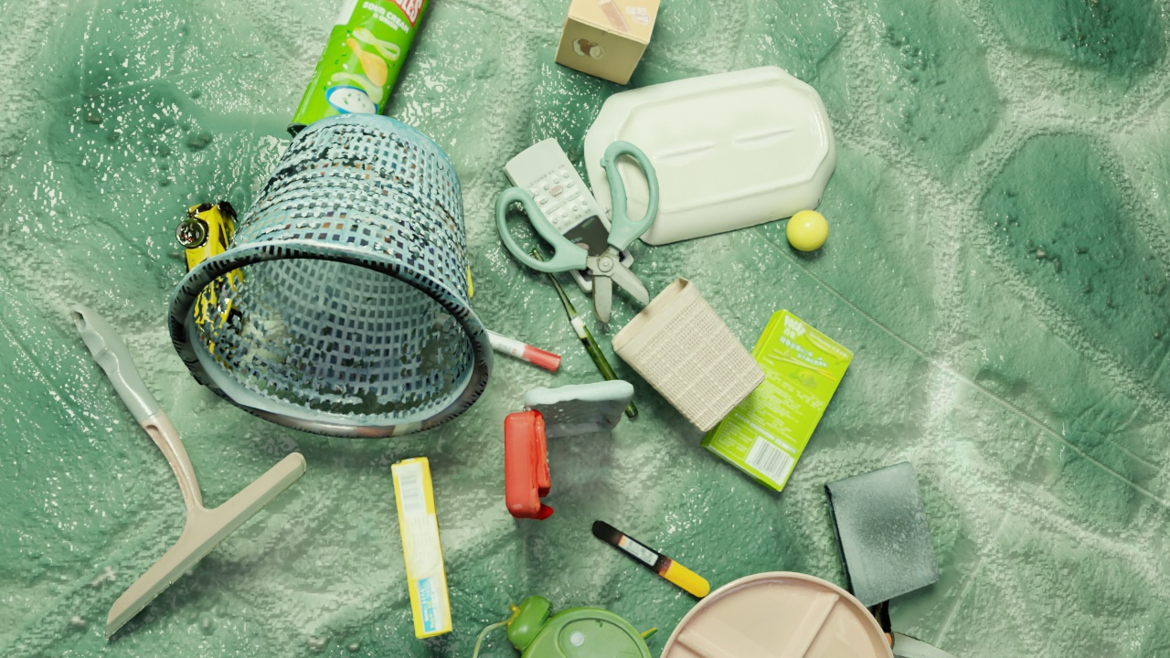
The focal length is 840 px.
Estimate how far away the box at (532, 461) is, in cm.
67.8
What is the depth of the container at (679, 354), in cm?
76.2
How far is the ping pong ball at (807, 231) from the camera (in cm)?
83.0
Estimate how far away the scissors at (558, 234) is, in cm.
77.6
